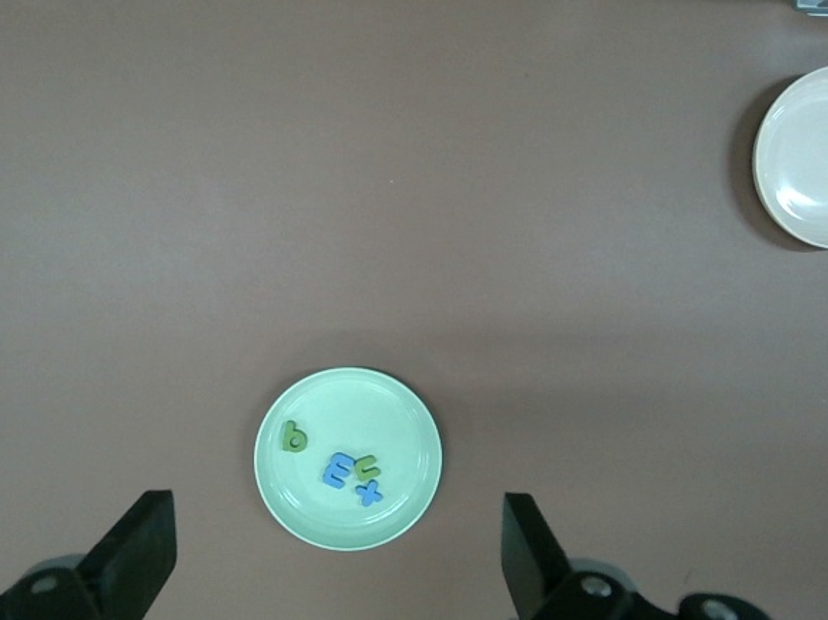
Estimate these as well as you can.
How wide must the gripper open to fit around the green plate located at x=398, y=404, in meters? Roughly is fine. I'd say 0.20 m.
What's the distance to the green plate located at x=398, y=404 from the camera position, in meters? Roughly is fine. Approximately 0.61 m.
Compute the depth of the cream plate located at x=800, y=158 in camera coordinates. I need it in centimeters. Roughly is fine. The cream plate located at x=800, y=158 sits about 62 cm away.
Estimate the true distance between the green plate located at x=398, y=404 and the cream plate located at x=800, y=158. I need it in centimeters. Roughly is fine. ~53 cm
